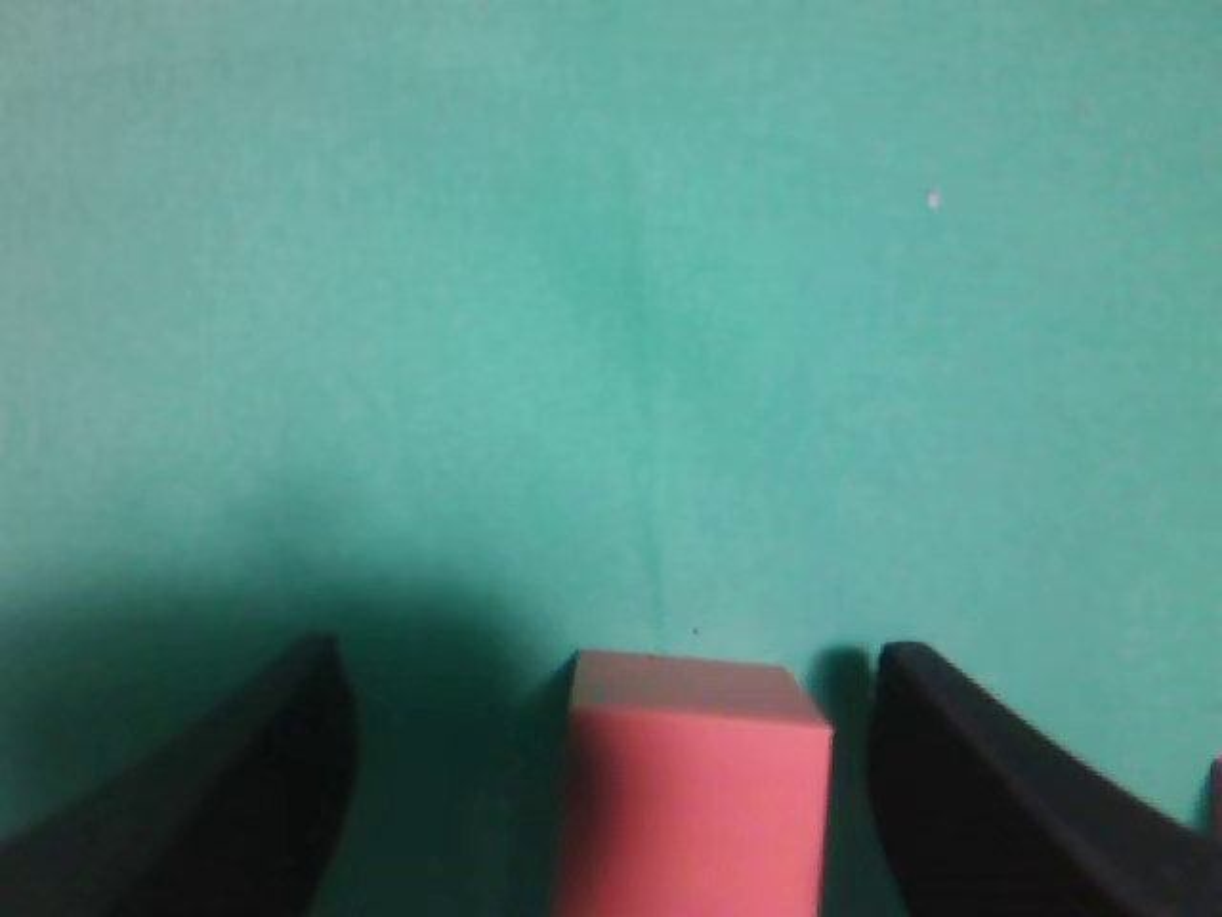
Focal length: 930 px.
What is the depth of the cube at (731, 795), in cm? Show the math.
True size: about 2.9 cm
Edges: (567, 783), (828, 803)
Size in pixels = sqrt((828 - 567)^2 + (803 - 783)^2) = 262 px
Depth = focal length * true size / size in pixels = 930 * 2.9 / 262 = 10.3 cm
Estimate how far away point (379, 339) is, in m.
0.141
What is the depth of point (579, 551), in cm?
13.8
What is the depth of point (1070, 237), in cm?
14.1
